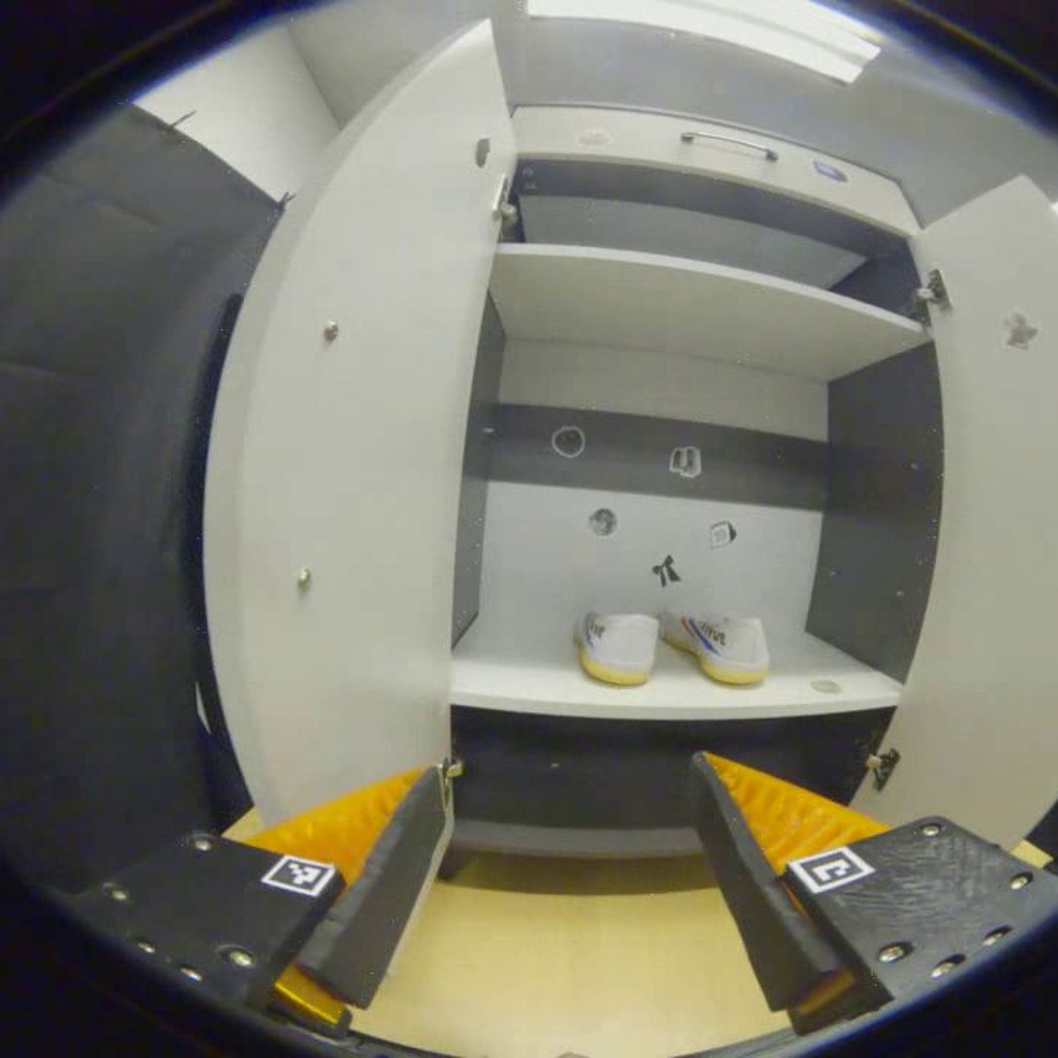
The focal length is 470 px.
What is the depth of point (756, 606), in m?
0.662
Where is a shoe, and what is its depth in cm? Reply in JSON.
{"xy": [617, 637], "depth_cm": 44.6}
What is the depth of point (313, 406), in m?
0.153
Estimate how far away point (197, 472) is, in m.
0.862
